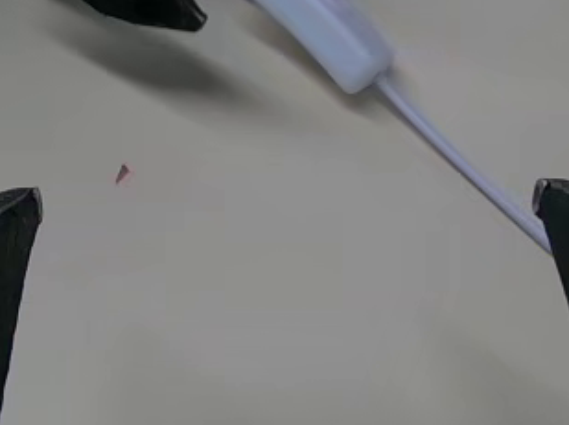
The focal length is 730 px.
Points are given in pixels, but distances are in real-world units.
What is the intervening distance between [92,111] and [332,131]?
77mm

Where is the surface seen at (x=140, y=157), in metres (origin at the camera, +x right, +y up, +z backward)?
(-0.044, 0.017, -0.219)

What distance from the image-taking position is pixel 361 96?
0.776 ft

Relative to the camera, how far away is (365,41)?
22.5 cm

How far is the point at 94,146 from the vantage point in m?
0.221

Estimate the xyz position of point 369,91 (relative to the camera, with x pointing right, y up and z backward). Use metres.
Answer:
(0.027, 0.040, -0.237)

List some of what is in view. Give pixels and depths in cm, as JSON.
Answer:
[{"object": "switch", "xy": [313, 21], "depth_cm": 22.5}]

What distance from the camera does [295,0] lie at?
225mm

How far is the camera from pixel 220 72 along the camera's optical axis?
0.239 meters

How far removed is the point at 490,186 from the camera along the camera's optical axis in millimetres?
219

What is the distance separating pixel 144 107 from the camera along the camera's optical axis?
0.753 feet

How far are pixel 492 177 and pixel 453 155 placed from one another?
13 millimetres

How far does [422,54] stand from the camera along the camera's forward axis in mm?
248
